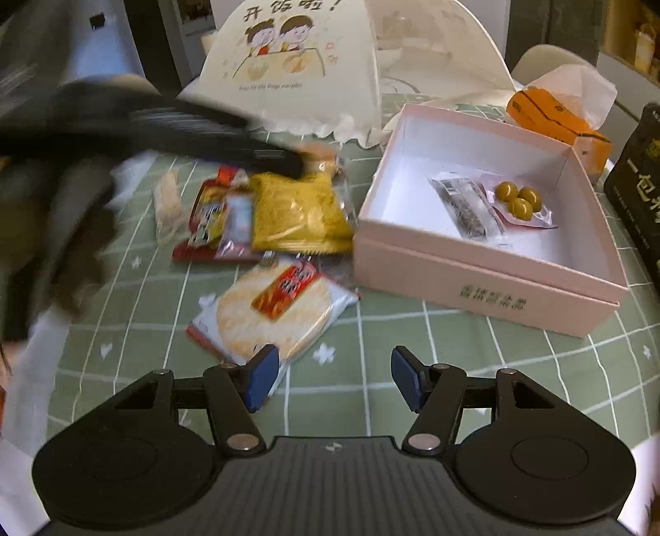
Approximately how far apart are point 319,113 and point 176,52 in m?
3.807

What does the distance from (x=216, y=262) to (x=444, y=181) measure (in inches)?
9.57

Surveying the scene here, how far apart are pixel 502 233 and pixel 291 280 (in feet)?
0.643

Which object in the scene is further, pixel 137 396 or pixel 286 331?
pixel 286 331

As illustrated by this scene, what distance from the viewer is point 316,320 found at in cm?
20.4

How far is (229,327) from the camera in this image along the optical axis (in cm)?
20.4

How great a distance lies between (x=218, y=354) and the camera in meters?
0.200

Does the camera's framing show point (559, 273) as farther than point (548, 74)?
No

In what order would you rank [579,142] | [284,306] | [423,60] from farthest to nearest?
[423,60], [579,142], [284,306]

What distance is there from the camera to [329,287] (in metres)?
0.219

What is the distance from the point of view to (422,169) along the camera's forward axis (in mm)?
315

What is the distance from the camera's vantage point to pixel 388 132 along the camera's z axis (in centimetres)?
34.7

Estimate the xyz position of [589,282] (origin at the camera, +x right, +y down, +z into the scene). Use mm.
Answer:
(162, 2, 145)

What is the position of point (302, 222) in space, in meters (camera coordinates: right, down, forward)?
(-0.024, -0.043, 0.232)

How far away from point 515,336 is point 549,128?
293mm

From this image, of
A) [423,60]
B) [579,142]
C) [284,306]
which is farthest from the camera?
[423,60]

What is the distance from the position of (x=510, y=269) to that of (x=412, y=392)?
4.47 inches

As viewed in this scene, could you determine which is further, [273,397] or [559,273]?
[273,397]

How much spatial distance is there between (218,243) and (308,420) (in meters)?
0.167

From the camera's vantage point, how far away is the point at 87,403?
183 mm

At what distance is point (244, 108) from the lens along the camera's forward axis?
1.377 ft

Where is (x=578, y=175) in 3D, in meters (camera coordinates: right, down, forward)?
(0.247, -0.104, 0.223)

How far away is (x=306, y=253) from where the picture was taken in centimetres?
24.4
